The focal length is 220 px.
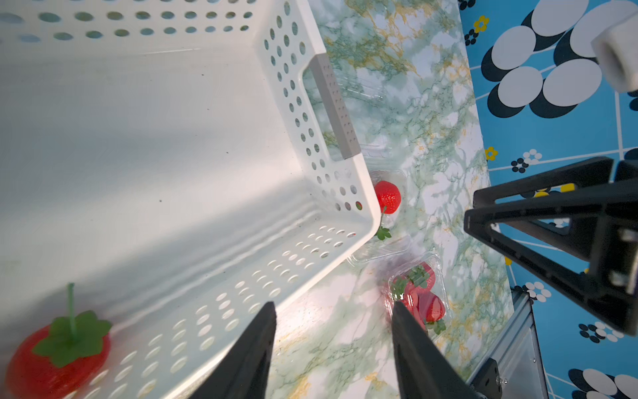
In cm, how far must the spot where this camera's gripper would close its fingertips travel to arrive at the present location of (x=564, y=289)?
12.9

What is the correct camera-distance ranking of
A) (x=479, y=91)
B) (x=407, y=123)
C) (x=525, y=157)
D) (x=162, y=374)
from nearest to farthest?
(x=162, y=374) < (x=407, y=123) < (x=525, y=157) < (x=479, y=91)

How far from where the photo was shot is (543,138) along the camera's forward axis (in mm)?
478

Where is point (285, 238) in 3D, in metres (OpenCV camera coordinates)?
(-0.045, 0.049, 0.234)

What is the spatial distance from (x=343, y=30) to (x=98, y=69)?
26.1 centimetres

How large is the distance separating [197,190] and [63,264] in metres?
0.090

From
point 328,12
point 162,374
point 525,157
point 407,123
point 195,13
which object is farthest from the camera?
point 525,157

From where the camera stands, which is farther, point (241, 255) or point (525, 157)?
point (525, 157)

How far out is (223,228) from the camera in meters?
0.202

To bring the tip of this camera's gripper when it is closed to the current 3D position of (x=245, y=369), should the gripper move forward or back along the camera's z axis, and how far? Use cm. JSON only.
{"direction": "back", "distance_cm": 2.9}

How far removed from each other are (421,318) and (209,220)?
269 millimetres

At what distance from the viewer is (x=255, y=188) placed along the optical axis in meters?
0.220

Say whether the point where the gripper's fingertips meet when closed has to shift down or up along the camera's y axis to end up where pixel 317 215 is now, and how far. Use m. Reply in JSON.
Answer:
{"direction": "up", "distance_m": 0.021}

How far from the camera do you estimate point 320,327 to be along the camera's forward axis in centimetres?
24.8

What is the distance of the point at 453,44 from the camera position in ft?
1.509

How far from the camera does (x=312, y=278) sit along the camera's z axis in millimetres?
163

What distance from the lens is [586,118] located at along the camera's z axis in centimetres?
42.3

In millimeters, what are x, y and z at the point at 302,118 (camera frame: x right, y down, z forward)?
(-25, -63, 215)

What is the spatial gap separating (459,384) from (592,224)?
0.392 ft

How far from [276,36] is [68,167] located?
0.179 metres

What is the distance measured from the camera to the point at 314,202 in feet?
0.835

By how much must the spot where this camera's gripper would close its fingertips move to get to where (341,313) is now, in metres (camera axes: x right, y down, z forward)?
(0.016, 0.088, 0.169)

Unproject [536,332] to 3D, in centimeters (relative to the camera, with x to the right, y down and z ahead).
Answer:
(51.8, 33.9, 55.6)

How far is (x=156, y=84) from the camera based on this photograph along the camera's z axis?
0.182 metres

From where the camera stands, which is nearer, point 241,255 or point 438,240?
point 241,255

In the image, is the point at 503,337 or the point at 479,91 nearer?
the point at 503,337

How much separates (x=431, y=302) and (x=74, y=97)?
400 millimetres
